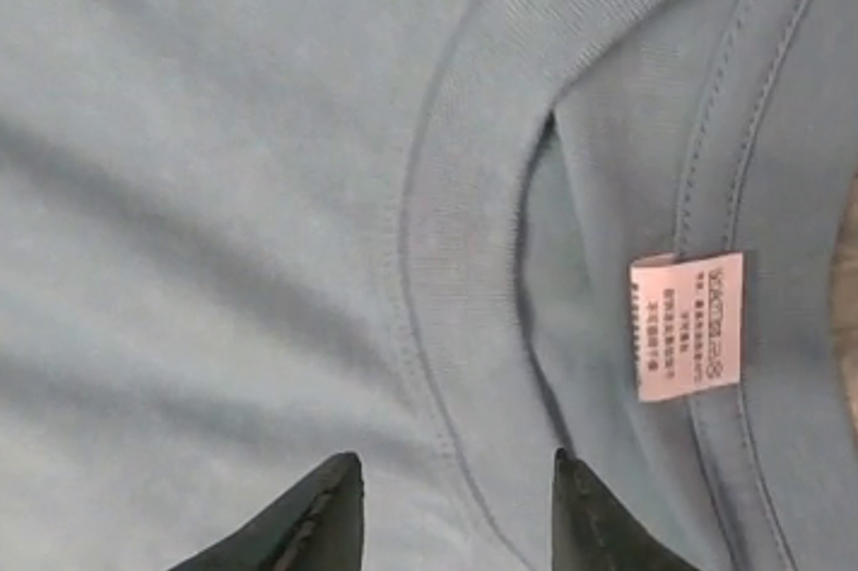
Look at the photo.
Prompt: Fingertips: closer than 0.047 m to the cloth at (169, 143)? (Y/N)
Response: N

